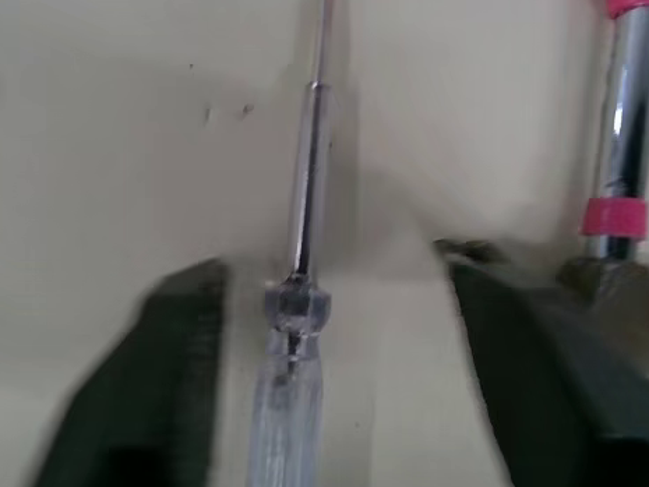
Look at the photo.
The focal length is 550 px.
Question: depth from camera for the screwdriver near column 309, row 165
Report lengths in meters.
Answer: 0.104 m

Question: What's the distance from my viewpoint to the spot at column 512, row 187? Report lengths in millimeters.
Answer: 116 mm

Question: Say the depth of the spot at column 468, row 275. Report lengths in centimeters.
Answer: 9.0 cm

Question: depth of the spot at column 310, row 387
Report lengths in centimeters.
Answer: 10.2 cm

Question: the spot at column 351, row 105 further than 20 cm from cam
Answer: No

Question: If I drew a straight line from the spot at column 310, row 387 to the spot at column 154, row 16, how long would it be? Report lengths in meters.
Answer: 0.074 m

